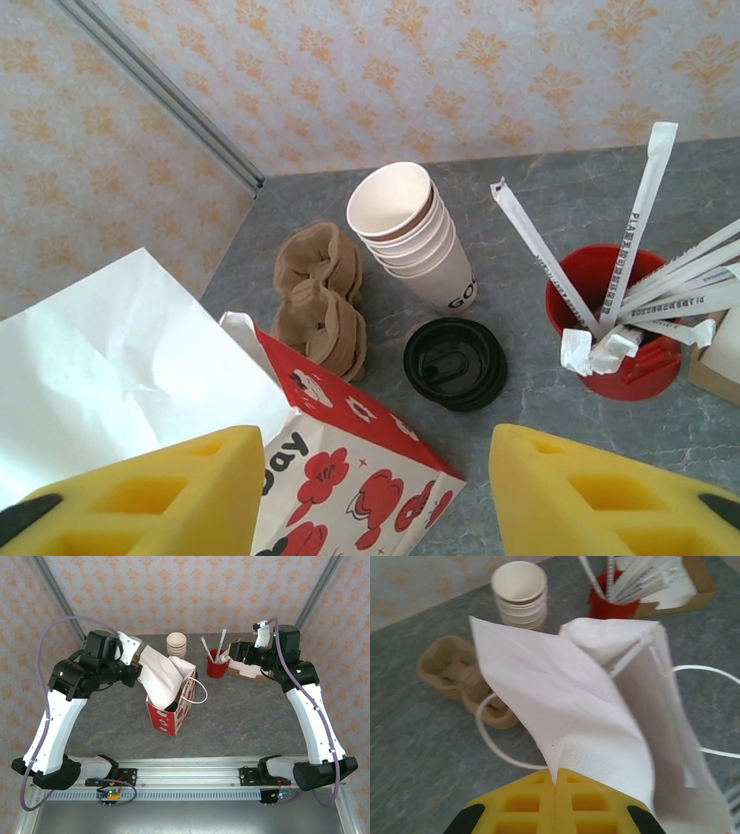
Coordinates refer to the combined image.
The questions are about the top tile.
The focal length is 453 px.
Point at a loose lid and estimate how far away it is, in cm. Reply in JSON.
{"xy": [456, 363], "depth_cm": 45.4}
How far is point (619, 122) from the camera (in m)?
0.524
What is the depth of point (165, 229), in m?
0.844
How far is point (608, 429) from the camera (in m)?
0.398
